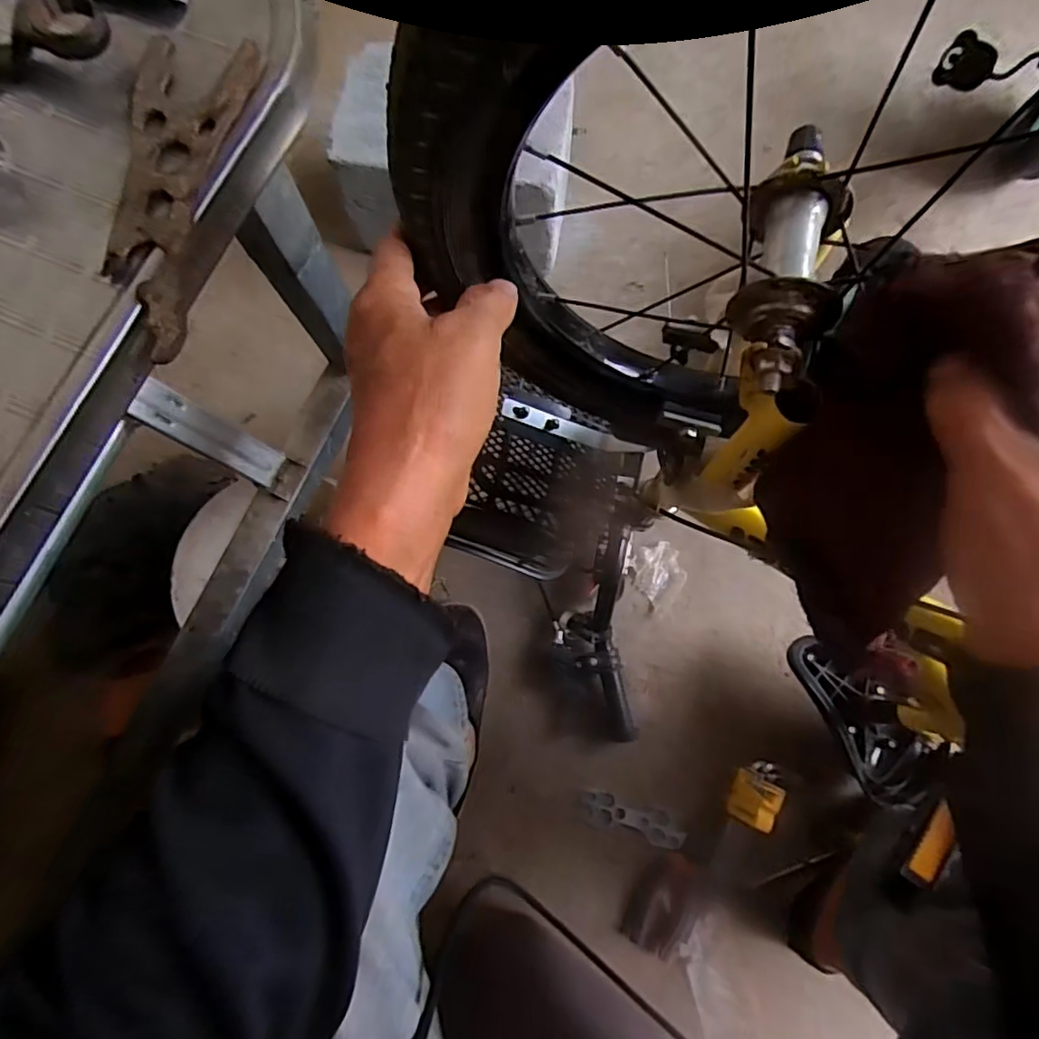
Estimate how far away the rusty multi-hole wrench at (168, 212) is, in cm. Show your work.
Edge pixels: (244, 41), (151, 363)
Physical size across the line of sight ≈ 13.7 cm
Size in pixels = √((244 − 151)² + (363 − 41)²) = 335 px
Focal length ≈ 590 px
Depth = focal length × physical size ÷ size in pixels = 590 × 13.7 ÷ 335 = 24.1 cm
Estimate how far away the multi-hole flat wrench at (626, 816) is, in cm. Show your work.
Edge pixels: (580, 799), (686, 838)
Physical size across the line of sight ≈ 13.3 cm
Size in pixels = √((686 − 580)² + (838 − 799)²) = 113 px
Depth = focal length × physical size ÷ size in pixels = 590 × 13.3 ÷ 113 = 69.4 cm
